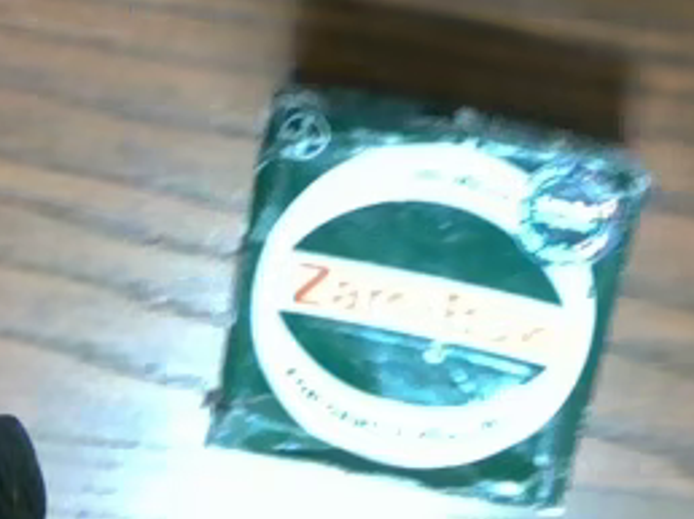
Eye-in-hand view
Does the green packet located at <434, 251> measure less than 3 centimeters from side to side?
No.
